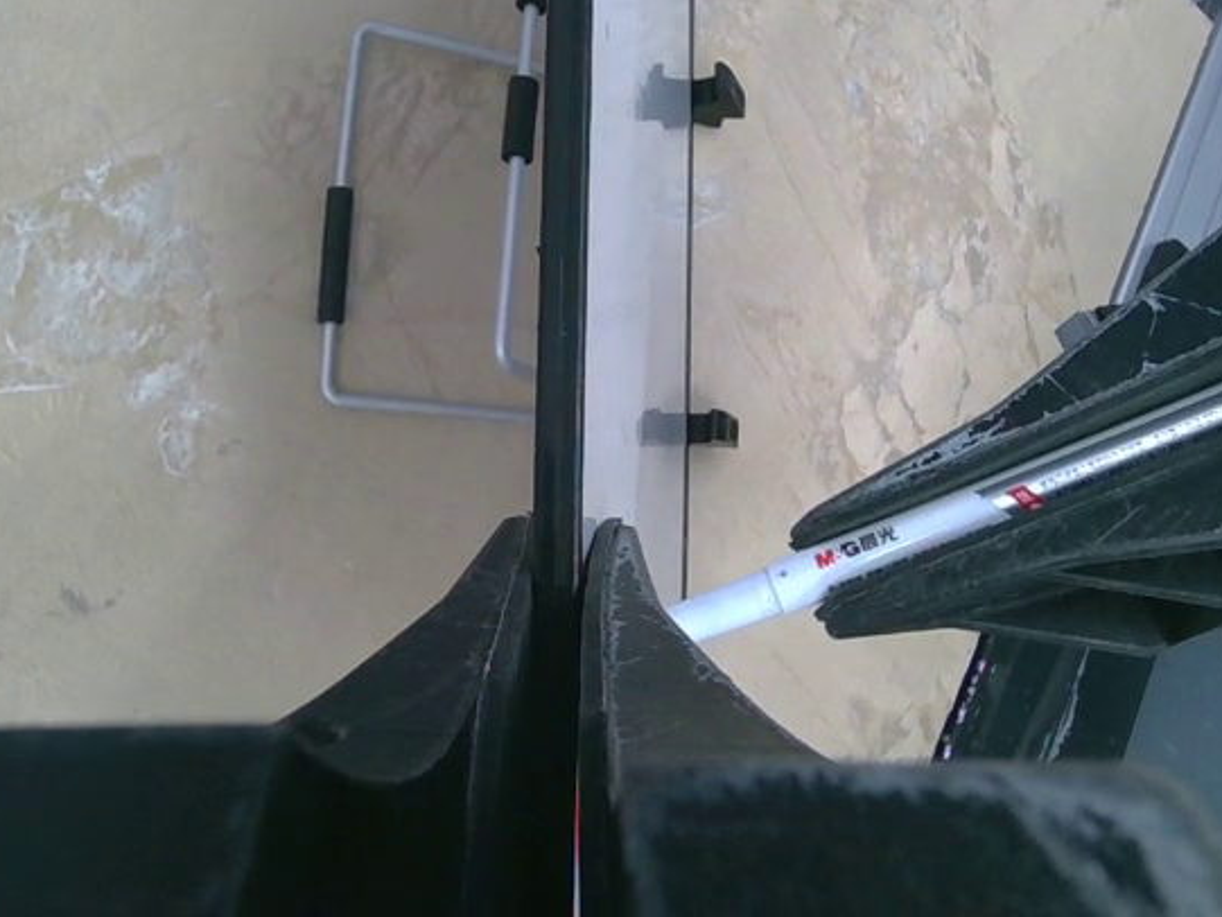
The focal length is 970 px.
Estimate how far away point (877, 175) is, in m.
0.498
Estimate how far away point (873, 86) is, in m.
0.503
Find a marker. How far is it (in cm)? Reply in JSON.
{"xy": [798, 579], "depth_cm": 17.7}
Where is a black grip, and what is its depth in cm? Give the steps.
Position in the image: (339, 199)
Edges: (330, 322), (340, 185)
Apparent size = √((340 - 330)² + (322 - 185)²) = 137 px
Physical size ≈ 5.4 cm
Depth = focal length · physical size / apparent size = 970 · 5.4 / 137 = 38.2 cm
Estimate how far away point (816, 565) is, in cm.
17.7
